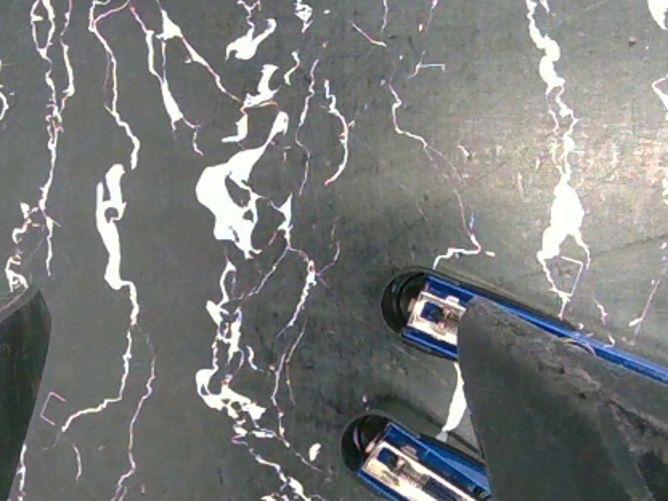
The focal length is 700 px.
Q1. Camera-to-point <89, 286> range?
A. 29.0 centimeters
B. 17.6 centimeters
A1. A. 29.0 centimeters

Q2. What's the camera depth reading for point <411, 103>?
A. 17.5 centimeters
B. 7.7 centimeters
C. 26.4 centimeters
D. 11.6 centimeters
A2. C. 26.4 centimeters

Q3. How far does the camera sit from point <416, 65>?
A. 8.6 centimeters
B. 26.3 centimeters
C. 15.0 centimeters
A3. B. 26.3 centimeters

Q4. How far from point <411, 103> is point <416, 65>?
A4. 1.4 centimeters.

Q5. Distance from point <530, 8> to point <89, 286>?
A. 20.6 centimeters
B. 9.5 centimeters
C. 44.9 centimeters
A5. A. 20.6 centimeters

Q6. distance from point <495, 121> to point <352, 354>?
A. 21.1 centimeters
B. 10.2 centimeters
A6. B. 10.2 centimeters

